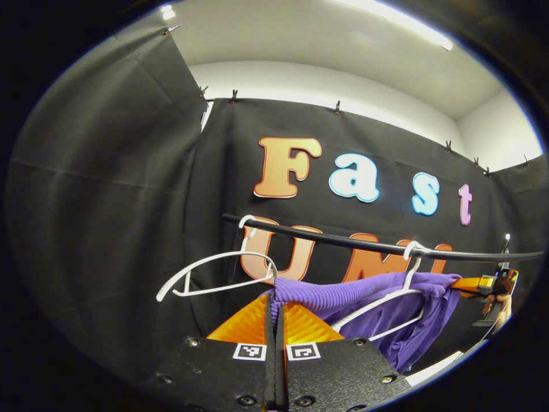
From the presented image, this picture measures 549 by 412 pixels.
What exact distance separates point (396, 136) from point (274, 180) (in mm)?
687

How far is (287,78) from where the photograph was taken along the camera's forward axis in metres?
0.870

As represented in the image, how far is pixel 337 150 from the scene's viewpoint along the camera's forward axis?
0.728 meters

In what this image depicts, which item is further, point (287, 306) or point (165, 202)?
point (165, 202)

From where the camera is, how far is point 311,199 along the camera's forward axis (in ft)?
2.252

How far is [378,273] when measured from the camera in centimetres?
59.8

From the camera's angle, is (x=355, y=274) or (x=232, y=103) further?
(x=232, y=103)

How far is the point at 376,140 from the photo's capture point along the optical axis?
2.375 feet

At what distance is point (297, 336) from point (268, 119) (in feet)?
2.982

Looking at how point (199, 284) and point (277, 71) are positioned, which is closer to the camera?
point (199, 284)

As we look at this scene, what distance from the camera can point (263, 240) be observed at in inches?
26.62

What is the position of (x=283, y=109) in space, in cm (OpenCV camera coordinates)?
(4.6, -55.2, 80.4)

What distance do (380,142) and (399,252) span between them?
2.376ft

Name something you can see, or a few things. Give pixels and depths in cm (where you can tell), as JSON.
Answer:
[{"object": "white hanger", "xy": [397, 294]}, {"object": "purple garment", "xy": [369, 298]}, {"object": "black rail", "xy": [357, 243], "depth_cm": 26.5}]

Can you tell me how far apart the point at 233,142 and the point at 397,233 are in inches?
33.50

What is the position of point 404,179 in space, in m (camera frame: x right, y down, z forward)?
(0.582, -0.140, 0.666)

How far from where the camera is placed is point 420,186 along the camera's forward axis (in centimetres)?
64.7

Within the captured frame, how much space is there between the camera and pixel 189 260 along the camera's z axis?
69.7cm
